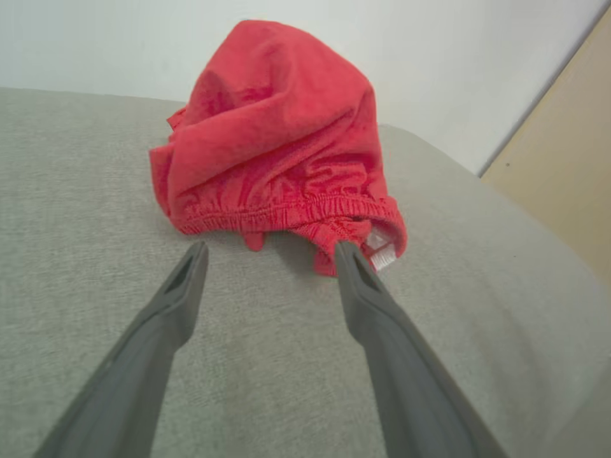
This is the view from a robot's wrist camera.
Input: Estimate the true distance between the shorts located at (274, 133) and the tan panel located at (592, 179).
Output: around 1.342 meters
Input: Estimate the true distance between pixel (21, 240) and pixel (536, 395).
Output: around 0.386 meters
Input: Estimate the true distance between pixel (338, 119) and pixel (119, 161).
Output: around 0.177 meters
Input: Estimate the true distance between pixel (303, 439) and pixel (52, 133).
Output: around 0.296 meters
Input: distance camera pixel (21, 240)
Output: around 0.153 meters
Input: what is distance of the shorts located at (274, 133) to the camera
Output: around 0.166 meters
